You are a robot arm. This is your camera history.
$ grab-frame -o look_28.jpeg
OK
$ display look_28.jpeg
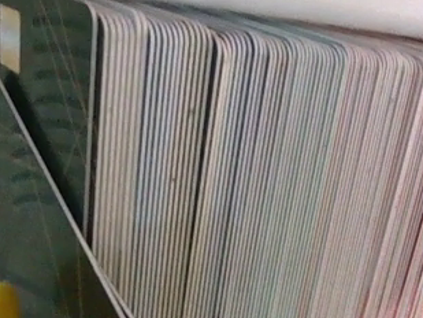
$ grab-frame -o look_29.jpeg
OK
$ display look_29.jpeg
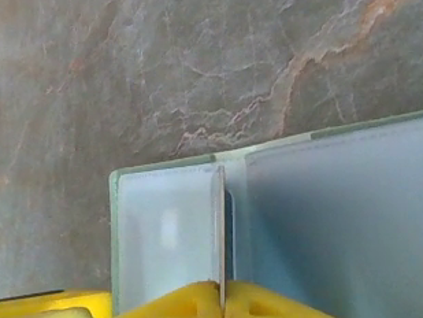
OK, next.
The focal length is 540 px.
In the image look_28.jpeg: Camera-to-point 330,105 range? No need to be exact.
Along the camera's viewing axis, point 330,105 is 9 centimeters out.
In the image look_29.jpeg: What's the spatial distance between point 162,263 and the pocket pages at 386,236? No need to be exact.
The direct distance between point 162,263 and the pocket pages at 386,236 works out to 8 centimeters.
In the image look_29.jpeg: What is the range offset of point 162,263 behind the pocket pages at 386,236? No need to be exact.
Along the viewing axis, point 162,263 lies beyond the pocket pages at 386,236 by 7 centimeters.
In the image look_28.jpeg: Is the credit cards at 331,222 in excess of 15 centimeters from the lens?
nope
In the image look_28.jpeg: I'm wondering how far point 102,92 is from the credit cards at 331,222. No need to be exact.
Between the credit cards at 331,222 and point 102,92, the distance is 5 centimeters.
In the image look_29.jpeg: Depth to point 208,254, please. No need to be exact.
The z-distance from the camera to point 208,254 is 13 centimeters.
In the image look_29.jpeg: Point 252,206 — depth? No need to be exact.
Point 252,206 has a depth from the camera of 12 centimeters.
